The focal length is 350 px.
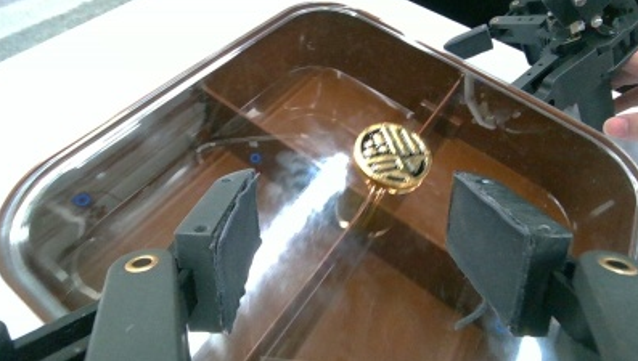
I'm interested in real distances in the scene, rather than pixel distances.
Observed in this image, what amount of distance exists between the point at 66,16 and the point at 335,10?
1.661 meters

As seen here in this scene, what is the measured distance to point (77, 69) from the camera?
0.304 metres

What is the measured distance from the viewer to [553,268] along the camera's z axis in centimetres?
6.8

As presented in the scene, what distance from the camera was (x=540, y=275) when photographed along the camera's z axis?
6.9 cm

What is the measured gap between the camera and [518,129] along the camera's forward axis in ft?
0.754

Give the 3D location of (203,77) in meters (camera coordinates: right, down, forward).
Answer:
(-0.070, -0.062, 0.210)

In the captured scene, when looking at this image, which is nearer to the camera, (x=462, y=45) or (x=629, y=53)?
(x=629, y=53)

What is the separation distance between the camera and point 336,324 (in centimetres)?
19.3

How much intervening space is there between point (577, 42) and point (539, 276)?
0.769ft

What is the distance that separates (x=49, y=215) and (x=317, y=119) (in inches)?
6.90

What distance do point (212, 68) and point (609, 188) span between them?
9.81 inches

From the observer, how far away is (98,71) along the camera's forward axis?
30.6 cm

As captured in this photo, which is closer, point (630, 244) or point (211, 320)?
point (211, 320)

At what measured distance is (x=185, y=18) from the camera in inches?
14.03

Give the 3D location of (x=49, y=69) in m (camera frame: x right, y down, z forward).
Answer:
(-0.233, -0.096, 0.301)

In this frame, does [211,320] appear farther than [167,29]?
No

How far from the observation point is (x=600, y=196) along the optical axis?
0.687 ft

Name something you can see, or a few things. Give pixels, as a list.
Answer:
- round gold knob (392, 154)
- glass lid (225, 114)
